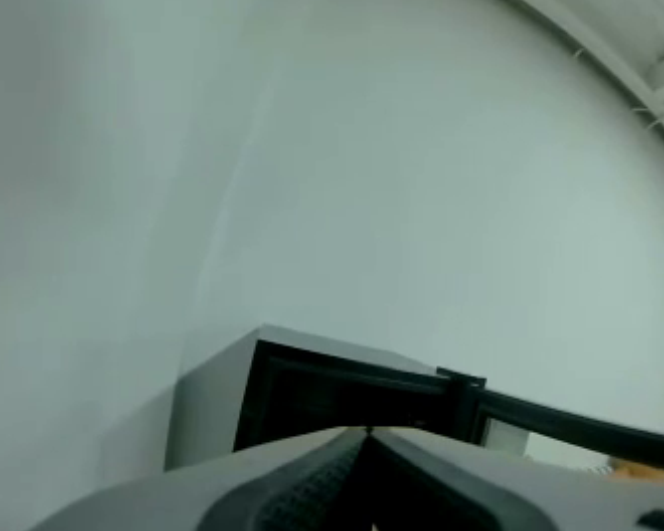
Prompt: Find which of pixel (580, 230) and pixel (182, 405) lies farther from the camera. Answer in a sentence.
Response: That would be pixel (580, 230).

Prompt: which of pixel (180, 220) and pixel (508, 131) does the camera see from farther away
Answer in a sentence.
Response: Pixel (508, 131) is farther.

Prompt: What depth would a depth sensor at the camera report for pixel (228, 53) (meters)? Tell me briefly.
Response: Estimated at 0.783 m.

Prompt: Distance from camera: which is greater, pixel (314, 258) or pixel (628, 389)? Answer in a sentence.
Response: The more distant is pixel (628, 389).

